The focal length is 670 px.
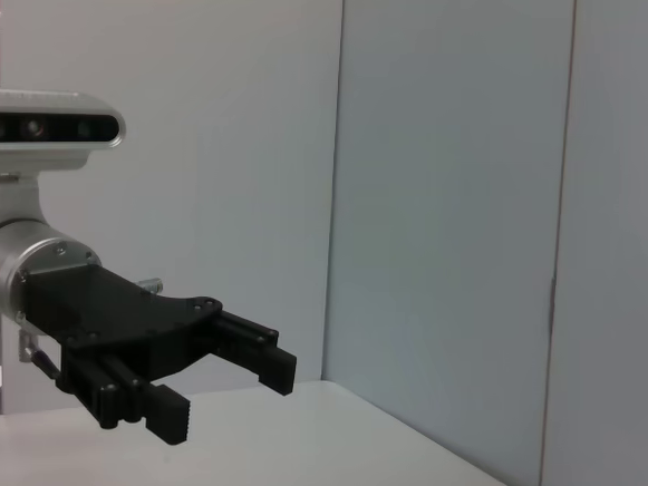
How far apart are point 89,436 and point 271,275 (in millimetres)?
303

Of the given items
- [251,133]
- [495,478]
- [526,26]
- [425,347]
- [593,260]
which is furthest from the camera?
[251,133]

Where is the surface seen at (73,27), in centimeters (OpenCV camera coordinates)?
(-27.2, -23.4, 74.4)

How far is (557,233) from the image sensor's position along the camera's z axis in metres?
0.584

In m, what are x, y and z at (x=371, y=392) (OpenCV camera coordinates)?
(0.061, 0.191, 0.858)

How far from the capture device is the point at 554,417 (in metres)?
0.594

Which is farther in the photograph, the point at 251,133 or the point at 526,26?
the point at 251,133

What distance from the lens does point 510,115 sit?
2.054ft

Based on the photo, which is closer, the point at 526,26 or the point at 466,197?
the point at 526,26

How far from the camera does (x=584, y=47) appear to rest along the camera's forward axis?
0.552 m

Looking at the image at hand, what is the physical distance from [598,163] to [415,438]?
0.366 metres

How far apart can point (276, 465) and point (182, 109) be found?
0.425 meters

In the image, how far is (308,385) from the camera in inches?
36.32

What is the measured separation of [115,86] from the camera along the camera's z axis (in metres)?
0.775

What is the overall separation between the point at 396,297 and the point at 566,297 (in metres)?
0.253

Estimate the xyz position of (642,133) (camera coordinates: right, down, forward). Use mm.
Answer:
(237, -82, 508)

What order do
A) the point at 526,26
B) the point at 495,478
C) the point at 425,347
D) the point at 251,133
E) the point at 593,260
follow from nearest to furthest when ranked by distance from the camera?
the point at 593,260 < the point at 526,26 < the point at 495,478 < the point at 425,347 < the point at 251,133

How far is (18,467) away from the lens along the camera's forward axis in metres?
0.625

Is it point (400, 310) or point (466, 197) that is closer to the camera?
point (466, 197)

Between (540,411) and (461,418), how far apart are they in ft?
0.371

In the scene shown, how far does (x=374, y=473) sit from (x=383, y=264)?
0.849 feet

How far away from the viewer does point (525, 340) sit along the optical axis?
0.620m

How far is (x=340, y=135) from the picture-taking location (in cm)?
89.7
